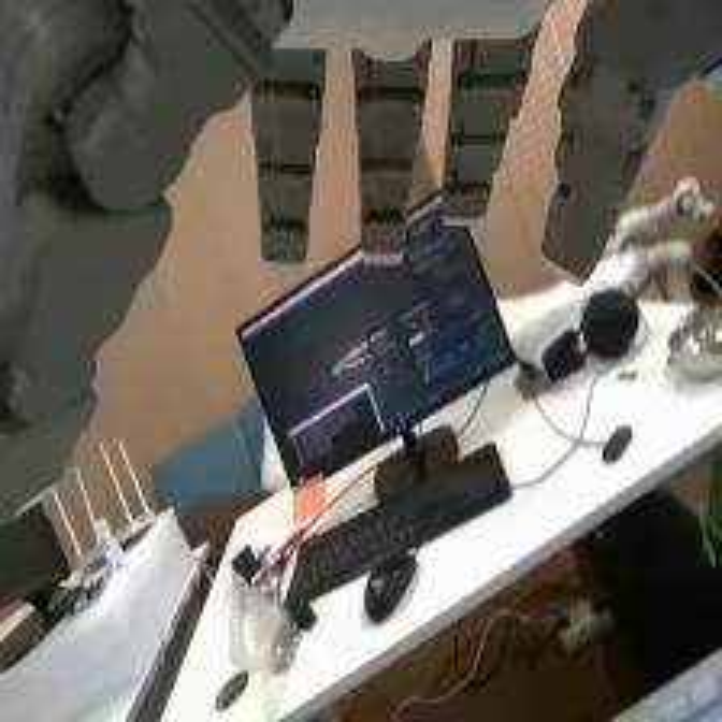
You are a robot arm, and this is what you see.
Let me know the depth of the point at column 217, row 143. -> 102.5 in.
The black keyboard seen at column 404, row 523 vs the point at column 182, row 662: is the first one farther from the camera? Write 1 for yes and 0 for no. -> 0
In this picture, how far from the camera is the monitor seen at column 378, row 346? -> 38.7 in.
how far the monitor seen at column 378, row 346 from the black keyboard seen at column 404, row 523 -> 11.9 in.
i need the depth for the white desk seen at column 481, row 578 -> 24.8 in.
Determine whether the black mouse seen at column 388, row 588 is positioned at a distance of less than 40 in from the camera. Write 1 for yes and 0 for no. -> 1
